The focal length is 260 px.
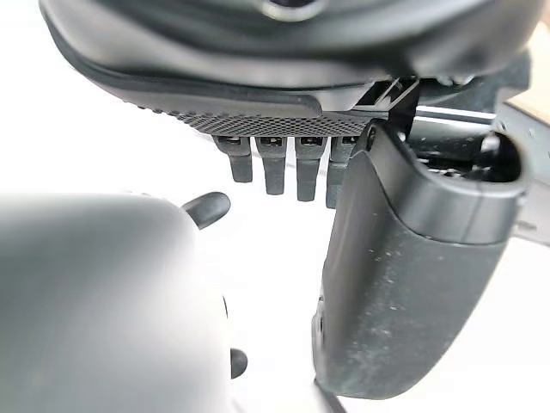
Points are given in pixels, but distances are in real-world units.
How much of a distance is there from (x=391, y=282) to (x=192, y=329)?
0.191ft

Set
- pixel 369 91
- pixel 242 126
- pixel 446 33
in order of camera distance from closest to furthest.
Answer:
pixel 446 33, pixel 369 91, pixel 242 126

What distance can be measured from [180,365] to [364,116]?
0.087 metres

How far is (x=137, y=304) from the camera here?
6.3 centimetres

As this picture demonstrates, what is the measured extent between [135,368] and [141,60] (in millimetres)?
65

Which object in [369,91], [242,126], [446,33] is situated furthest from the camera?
[242,126]

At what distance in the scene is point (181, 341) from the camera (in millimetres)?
72

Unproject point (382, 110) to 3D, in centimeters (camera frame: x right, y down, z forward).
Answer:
(2.7, -2.9, 7.2)

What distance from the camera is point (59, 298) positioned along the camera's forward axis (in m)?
0.052

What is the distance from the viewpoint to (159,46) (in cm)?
4.8

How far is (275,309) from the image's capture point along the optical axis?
0.622m

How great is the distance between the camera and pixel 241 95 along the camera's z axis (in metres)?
0.061

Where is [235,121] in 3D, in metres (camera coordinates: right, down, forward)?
(-0.017, -0.031, 0.085)

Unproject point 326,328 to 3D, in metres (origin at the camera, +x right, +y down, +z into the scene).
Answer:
(0.013, 0.037, 0.086)

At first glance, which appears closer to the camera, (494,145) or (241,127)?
(494,145)

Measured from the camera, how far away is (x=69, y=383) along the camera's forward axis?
47 millimetres

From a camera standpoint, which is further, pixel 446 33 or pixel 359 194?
pixel 359 194

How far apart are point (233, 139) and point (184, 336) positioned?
0.090 meters

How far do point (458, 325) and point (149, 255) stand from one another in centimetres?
8.2

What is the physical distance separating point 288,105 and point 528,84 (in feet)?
0.161

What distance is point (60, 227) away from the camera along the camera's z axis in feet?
0.201

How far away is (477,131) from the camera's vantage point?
54 millimetres

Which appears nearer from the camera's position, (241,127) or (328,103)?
(328,103)
